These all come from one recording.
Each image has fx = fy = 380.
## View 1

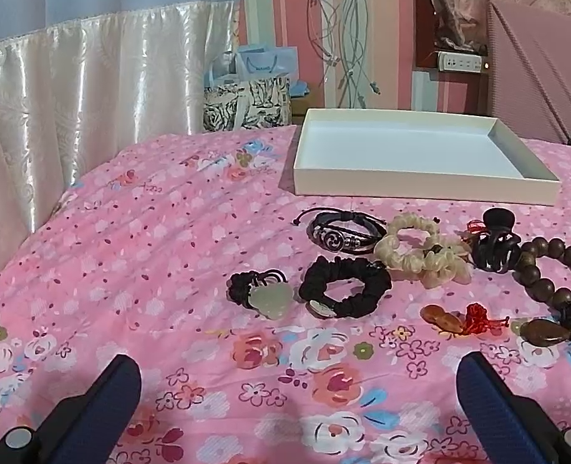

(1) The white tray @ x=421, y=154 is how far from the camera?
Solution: around 521 millimetres
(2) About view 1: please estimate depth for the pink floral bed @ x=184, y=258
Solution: around 343 millimetres
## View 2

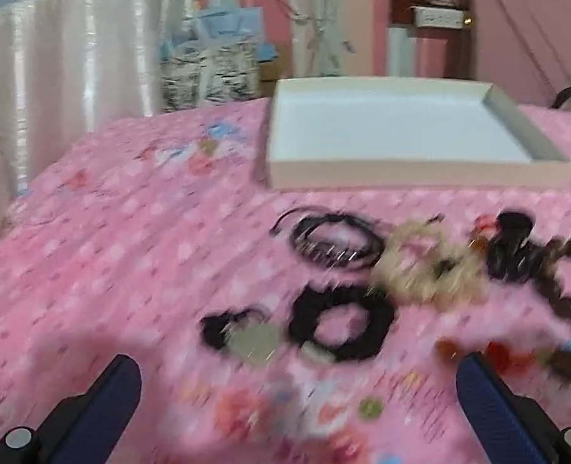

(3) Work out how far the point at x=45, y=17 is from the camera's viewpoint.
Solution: around 376 millimetres
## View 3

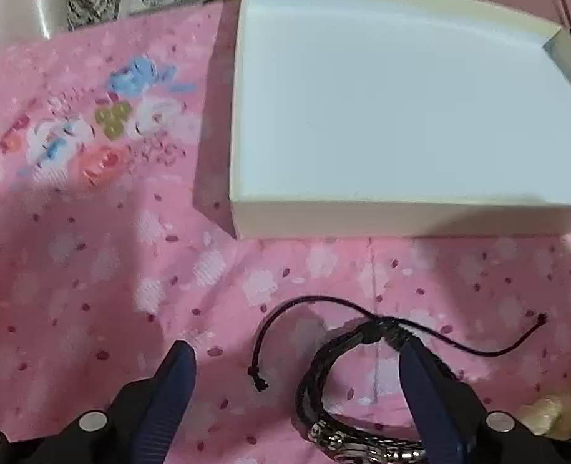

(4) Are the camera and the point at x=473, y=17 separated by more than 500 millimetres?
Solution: no
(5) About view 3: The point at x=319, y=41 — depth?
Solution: around 270 millimetres
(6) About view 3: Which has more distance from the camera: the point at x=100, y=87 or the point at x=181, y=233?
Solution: the point at x=100, y=87
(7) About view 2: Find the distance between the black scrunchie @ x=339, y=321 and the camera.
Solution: around 250 millimetres
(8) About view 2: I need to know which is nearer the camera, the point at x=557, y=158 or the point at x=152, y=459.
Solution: the point at x=152, y=459
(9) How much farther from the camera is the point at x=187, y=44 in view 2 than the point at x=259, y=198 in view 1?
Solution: 529 millimetres
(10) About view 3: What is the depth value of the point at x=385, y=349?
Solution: around 157 millimetres
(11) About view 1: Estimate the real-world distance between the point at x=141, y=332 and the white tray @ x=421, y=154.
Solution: around 435 millimetres
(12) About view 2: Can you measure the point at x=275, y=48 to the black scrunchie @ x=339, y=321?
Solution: around 931 millimetres
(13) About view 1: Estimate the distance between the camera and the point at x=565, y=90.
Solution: around 944 millimetres
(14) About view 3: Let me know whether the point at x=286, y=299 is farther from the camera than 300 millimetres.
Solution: no
